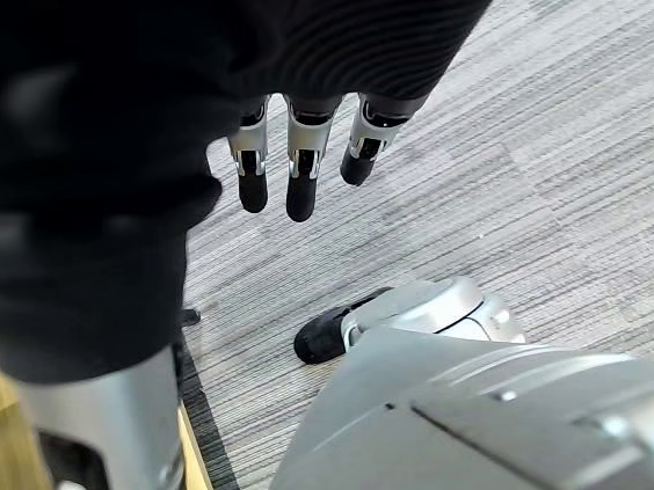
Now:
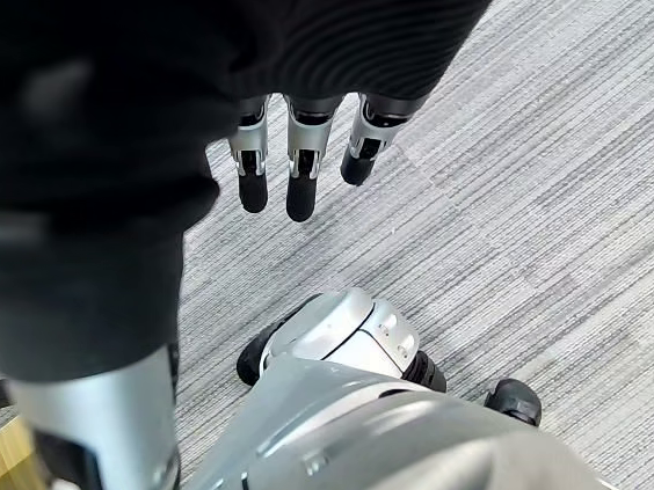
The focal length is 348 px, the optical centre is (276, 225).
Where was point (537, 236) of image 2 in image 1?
[643, 268]
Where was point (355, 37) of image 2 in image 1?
on the gripper
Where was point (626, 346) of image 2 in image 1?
out of view
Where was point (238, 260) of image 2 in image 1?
[310, 238]
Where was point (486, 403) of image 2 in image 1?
hidden
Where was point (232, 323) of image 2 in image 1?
[295, 299]
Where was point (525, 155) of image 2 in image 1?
[648, 177]
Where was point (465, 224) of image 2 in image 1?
[564, 241]
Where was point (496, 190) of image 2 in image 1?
[608, 210]
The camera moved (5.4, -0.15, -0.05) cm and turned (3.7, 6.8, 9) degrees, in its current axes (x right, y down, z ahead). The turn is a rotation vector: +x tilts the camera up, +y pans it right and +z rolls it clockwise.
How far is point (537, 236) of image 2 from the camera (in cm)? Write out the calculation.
Same point in image 1: (643, 268)
Lens distortion: too large to triangulate
Estimated depth ≈ 48.4 cm
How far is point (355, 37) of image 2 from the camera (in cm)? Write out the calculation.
Same point in image 1: it moves with the camera, so can't triangulate
Estimated depth ≈ 6.2 cm
